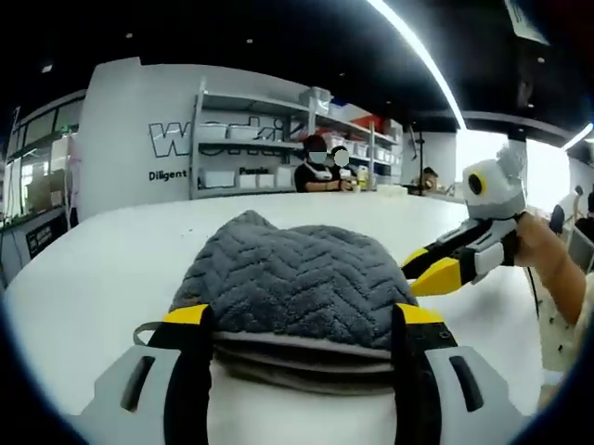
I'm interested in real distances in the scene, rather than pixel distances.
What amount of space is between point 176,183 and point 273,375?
2.633m

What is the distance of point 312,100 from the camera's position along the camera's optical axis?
237.2 cm

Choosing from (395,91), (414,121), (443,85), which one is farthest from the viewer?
(414,121)

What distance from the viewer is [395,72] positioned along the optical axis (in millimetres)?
2405

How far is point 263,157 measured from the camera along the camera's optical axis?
2.799 meters

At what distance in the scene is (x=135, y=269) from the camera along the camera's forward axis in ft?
0.668

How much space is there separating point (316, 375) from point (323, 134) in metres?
3.632

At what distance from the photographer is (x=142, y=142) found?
5.512ft

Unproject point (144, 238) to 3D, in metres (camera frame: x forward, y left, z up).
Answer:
(0.324, 0.334, -0.034)

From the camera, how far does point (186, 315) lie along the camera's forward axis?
0.280ft

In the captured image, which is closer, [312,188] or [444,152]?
[312,188]

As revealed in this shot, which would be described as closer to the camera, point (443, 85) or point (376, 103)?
point (443, 85)

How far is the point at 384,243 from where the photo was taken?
1.170 ft

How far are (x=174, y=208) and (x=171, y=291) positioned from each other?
631mm

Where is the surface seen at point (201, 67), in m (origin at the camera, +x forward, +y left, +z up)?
(1.846, 1.384, 2.184)

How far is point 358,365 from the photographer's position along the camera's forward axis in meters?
0.091

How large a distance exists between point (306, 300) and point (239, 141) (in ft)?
7.404

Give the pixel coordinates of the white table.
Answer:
(103, 269)

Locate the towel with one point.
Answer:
(297, 279)
